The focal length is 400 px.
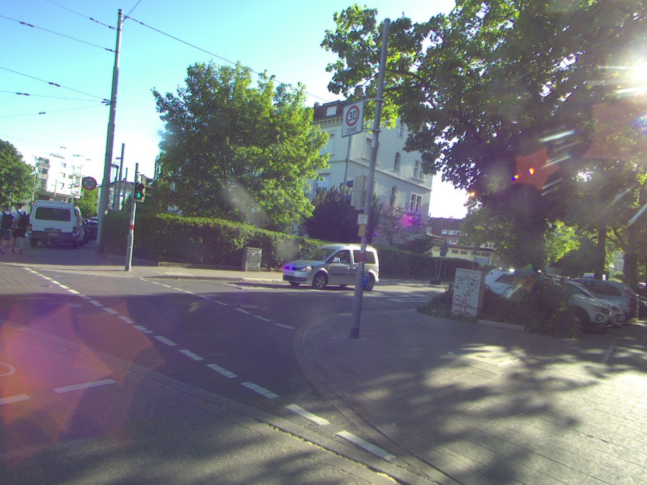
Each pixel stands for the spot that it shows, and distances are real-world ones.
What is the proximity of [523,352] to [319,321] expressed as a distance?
4145 millimetres

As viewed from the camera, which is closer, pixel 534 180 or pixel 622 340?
pixel 534 180

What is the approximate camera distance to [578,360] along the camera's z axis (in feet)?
24.1

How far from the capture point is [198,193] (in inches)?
827

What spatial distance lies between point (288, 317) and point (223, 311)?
4.61 feet

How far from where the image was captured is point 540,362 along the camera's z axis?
268 inches

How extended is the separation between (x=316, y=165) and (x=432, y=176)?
13027 millimetres

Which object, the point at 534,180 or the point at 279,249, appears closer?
the point at 534,180

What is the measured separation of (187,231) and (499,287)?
12.0 m

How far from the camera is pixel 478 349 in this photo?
7.40m

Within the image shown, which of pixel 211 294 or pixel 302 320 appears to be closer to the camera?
pixel 302 320

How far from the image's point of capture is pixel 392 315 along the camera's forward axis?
36.4 ft

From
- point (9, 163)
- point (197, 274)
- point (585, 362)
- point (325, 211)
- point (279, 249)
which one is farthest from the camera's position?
point (9, 163)

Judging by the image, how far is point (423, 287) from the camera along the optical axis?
23.7 m

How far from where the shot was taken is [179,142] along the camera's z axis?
20.9 meters

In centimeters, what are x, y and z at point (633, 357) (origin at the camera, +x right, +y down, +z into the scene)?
(668, 238, 839)

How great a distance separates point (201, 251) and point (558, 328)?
13147 millimetres

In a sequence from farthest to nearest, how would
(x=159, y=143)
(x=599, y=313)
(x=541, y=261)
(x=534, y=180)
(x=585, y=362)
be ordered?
(x=159, y=143)
(x=599, y=313)
(x=541, y=261)
(x=534, y=180)
(x=585, y=362)

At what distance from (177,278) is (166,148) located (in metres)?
8.22

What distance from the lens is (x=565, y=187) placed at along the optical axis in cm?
961

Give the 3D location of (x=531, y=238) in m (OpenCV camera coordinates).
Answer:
(5.62, -0.10, 10.66)

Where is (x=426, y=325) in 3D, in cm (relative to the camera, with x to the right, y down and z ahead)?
(255, 199, 980)

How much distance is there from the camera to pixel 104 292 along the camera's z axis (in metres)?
9.10
